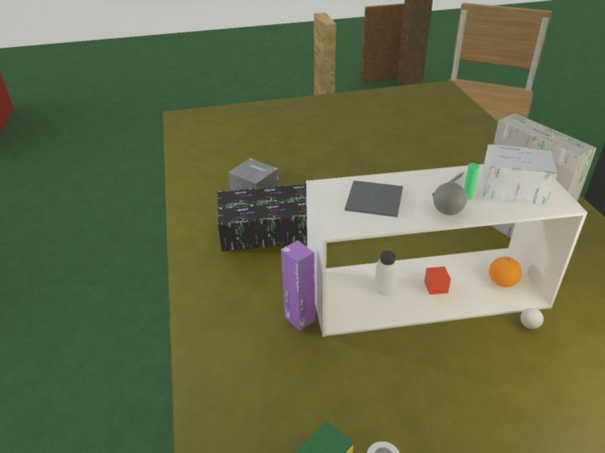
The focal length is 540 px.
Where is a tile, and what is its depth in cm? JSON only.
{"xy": [374, 198], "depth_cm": 97.1}
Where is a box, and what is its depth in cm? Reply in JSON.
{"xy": [252, 176], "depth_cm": 135.9}
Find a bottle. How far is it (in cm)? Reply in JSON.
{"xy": [386, 274], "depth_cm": 107.2}
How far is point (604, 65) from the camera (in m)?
4.229
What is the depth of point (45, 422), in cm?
182.5
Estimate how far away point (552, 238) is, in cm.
104.1
